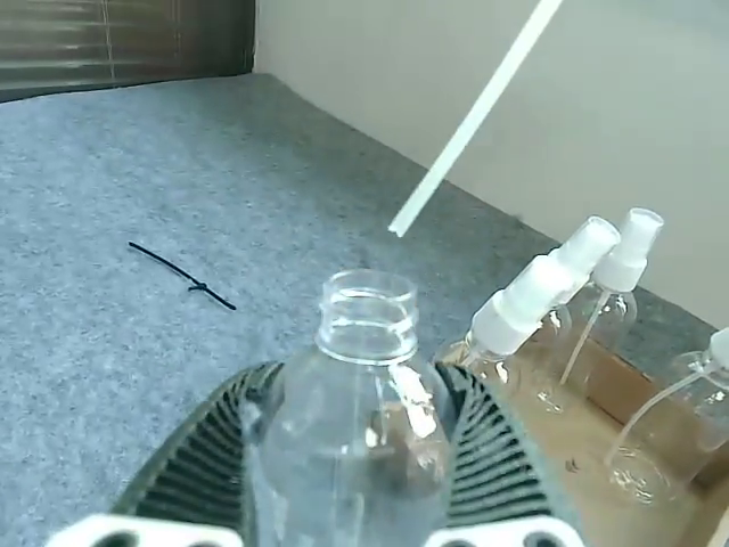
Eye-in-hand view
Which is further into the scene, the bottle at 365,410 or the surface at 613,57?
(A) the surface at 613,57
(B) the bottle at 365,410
(A) the surface at 613,57
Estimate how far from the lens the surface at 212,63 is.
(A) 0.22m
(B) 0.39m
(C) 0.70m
(C) 0.70m
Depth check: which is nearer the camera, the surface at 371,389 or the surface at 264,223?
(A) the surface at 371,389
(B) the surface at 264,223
(A) the surface at 371,389
